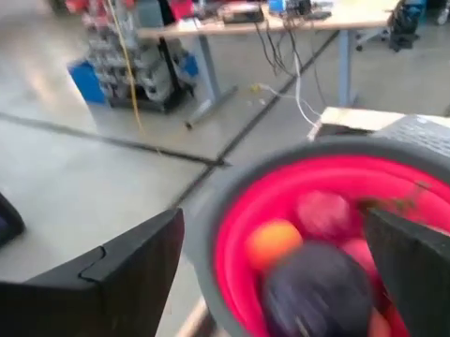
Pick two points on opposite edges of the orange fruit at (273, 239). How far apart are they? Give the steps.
Actual size ≈ 4.3 cm
Edge pixels: (248, 259), (293, 225)
Size in pixels = √((293 - 248)² + (259 - 225)²) = 56 px
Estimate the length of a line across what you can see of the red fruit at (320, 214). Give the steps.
Actual size ≈ 3.9 cm
Edge pixels: (297, 214), (348, 214)
Size in pixels = 348 - 297 = 51 px
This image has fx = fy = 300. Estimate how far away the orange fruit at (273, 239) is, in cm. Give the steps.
Depth = focal length × actual size / size in pixels = 300 × 4.3 / 56 = 23.0 cm
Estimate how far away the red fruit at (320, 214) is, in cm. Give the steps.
Depth = focal length × actual size / size in pixels = 300 × 3.9 / 51 = 22.9 cm
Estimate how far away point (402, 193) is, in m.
0.241
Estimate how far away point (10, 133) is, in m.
3.132
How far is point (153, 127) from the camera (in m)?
2.733
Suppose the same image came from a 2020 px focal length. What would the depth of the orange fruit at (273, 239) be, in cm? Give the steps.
Depth = focal length × actual size / size in pixels = 2020 × 4.3 / 56 = 155.1 cm
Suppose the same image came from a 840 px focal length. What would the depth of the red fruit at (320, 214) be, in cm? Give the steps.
Depth = focal length × actual size / size in pixels = 840 × 3.9 / 51 = 64.2 cm
